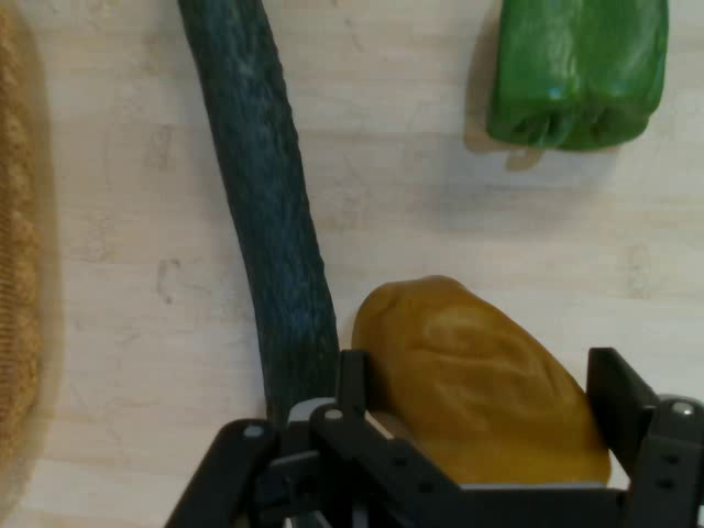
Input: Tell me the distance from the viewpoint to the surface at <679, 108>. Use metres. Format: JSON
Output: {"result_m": 0.304}
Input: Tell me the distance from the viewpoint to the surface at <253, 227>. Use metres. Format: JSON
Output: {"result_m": 0.290}
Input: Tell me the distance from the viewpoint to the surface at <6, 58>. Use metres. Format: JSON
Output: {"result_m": 0.305}
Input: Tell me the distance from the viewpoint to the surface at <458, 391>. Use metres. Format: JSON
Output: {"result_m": 0.163}
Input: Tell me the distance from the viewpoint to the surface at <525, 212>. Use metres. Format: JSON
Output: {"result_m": 0.308}
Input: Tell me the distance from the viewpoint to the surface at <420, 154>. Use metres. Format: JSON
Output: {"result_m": 0.317}
